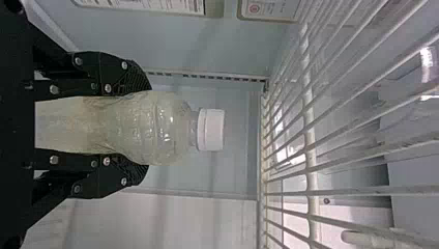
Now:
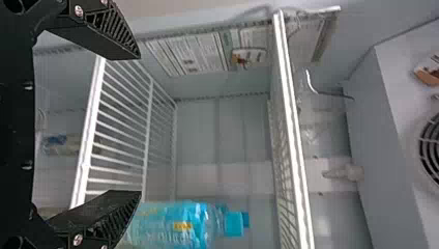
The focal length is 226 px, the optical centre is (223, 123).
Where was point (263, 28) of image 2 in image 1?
out of view
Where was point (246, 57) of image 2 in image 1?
out of view
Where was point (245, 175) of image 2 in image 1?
[207, 222]
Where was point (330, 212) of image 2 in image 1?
out of view
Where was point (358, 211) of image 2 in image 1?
out of view
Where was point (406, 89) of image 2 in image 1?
out of view
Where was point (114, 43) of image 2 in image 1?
moved
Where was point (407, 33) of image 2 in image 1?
out of view
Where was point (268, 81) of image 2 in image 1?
[273, 58]
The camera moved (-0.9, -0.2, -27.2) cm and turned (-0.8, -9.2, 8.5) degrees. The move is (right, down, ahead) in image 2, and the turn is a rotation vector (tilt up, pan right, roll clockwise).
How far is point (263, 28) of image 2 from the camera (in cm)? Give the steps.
In image 1: out of view, so can't triangulate
Depth ~ 38.7 cm
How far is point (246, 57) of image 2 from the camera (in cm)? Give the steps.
In image 1: out of view, so can't triangulate
Depth ~ 46.3 cm
